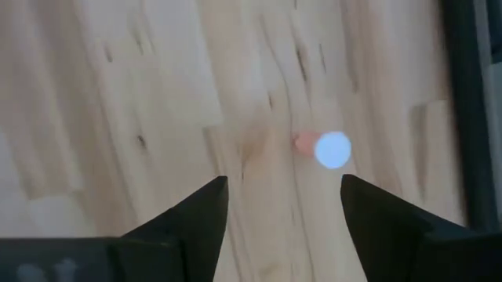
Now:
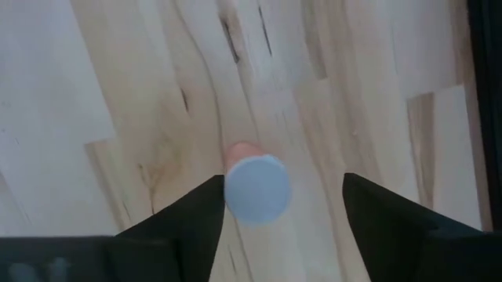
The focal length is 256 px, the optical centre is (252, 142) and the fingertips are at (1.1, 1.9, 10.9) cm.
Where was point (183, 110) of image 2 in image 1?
[268, 110]
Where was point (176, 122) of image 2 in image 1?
[263, 117]
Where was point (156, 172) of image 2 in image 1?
[247, 150]
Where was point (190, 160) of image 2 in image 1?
[270, 143]
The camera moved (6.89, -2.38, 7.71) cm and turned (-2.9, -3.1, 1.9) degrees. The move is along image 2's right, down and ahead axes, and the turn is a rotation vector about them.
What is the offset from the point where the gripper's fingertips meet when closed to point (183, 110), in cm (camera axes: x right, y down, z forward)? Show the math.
Same point in image 1: (268, 110)
Lens distortion: small
With the camera's turn undone = (268, 110) rotated by (2.9, 3.1, -1.9) degrees = (281, 96)
Parallax in x = 281 - 183 = 98 px
Pixels from centre = 281 - 252 = 29 px
Depth = (focal length · move right - pixels from centre · move ahead) / parallax = (256 · 6.89 - 29 · 7.71) / 98 = (1763.84 - 223.59) / 98 = 1540.25 / 98 = 15.7 cm
Right of the camera = (x - centre x) · depth / focal length = (183 - 252) · 15.7 / 256 = -4.2 cm
Down from the camera = (y - centre y) · depth / focal length = (110 - 142) · 15.7 / 256 = -2.0 cm
From the fingertips = (right, down, depth) - fingertips = (-4.2, -2.0, 15.7) - (1.1, 1.9, 10.9) = (-5.3, -3.9, 4.8) cm
If I closed now, would that point be between the fingertips? no
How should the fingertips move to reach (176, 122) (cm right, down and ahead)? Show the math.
Same point in image 1: (263, 117)
Lens distortion: small
With the camera's turn undone = (263, 117) rotated by (2.9, 3.1, -1.9) degrees = (276, 103)
Parallax in x = 276 - 176 = 100 px
Pixels from centre = 276 - 252 = 24 px
Depth = (focal length · move right - pixels from centre · move ahead) / parallax = (256 · 6.89 - 24 · 7.71) / 100 = (1763.84 - 185.04) / 100 = 1578.8 / 100 = 15.8 cm
Right of the camera = (x - centre x) · depth / focal length = (176 - 252) · 15.8 / 256 = -4.7 cm
Down from the camera = (y - centre y) · depth / focal length = (122 - 142) · 15.8 / 256 = -1.2 cm
From the fingertips = (right, down, depth) - fingertips = (-4.7, -1.2, 15.8) - (1.1, 1.9, 10.9) = (-5.8, -3.1, 4.9) cm
If I closed now, would that point be between the fingertips? no
